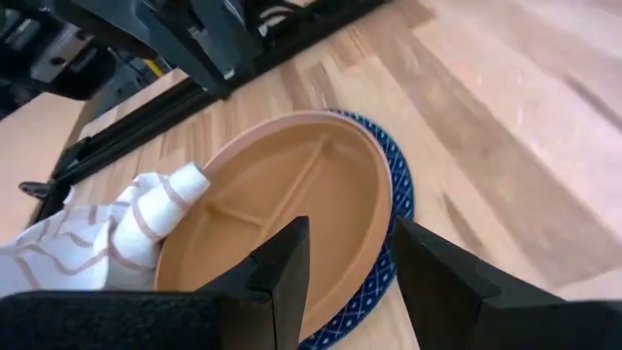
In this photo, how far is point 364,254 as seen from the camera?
0.591 feet

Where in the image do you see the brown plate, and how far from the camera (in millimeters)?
(251, 185), 282 millimeters

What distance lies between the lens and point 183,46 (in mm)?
130

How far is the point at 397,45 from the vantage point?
1.145 ft

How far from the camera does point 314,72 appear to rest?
39.2 cm

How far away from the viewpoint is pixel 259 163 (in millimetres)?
285

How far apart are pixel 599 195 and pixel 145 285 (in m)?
0.314

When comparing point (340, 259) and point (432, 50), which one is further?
point (432, 50)

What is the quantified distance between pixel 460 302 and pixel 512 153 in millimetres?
198

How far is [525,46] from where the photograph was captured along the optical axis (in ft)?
0.874

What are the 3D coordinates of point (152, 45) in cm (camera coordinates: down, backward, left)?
(-5.9, -13.8, 7.2)

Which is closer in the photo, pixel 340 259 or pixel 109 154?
pixel 340 259

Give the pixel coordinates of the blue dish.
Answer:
(397,198)

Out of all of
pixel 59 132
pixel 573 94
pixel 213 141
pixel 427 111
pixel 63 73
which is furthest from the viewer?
pixel 59 132

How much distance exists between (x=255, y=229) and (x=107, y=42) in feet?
0.528

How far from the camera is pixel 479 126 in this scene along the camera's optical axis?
24.3 cm

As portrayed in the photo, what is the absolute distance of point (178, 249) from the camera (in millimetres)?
258

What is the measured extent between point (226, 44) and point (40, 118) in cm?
103.4

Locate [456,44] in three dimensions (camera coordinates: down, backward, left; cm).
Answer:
(-13.2, -30.7, -14.0)
